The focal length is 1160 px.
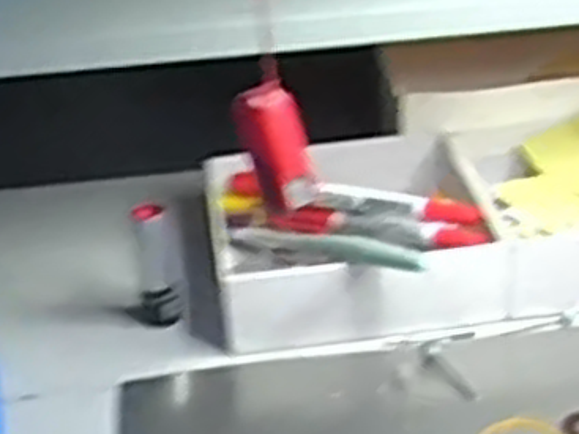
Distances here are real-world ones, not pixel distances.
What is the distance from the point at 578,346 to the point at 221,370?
0.532ft

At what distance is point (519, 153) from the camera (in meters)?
0.616

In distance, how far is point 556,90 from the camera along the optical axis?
0.630m

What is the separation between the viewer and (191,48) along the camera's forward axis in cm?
52.0

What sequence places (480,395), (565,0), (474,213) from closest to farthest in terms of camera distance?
(480,395) → (474,213) → (565,0)

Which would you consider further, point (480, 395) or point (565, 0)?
point (565, 0)

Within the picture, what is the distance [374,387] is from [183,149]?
229 millimetres

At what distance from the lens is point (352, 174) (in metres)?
0.631

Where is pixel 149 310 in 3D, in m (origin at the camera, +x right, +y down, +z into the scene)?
(-0.067, 0.044, 0.552)

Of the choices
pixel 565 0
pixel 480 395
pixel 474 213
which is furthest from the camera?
pixel 565 0

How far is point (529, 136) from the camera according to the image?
63.3cm

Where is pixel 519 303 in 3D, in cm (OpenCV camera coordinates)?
(10.7, 4.0, 53.1)

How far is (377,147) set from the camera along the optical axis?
2.057 feet

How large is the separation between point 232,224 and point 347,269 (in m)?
0.104

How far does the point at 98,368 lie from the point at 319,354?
100 millimetres

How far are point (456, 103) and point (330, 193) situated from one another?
3.53 inches

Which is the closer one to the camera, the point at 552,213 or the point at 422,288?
the point at 422,288

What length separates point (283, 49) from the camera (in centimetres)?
51.8

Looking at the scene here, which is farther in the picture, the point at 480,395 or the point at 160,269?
the point at 160,269

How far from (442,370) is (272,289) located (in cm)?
8.2

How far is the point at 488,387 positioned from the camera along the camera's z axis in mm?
486

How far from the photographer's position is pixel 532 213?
22.43 inches

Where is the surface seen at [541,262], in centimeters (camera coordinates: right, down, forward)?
(11.5, 2.1, 52.2)
